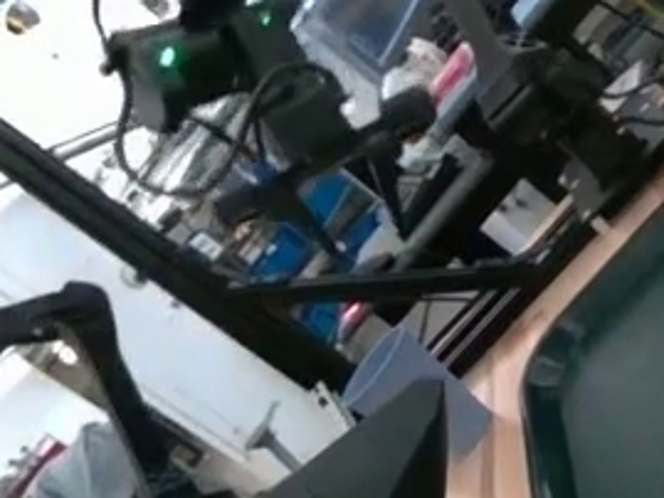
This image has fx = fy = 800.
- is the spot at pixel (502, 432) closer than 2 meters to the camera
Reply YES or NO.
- YES
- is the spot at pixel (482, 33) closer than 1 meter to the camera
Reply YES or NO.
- YES
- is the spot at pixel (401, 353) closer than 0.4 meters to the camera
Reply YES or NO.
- NO
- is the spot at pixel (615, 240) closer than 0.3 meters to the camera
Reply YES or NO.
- NO
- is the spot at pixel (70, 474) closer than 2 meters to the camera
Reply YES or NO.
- NO
